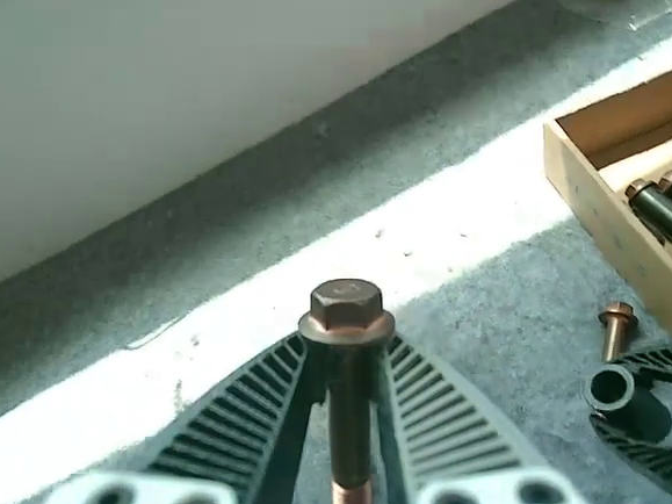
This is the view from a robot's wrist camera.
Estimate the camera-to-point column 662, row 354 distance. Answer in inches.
Around 7.3 inches
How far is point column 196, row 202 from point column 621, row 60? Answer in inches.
Around 15.3 inches
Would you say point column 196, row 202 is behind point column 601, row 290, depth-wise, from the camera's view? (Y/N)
Y
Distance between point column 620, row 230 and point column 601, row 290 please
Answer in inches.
Around 1.6 inches
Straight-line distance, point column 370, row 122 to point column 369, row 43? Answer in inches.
Around 3.0 inches
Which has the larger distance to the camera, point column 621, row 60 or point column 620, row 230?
Point column 621, row 60
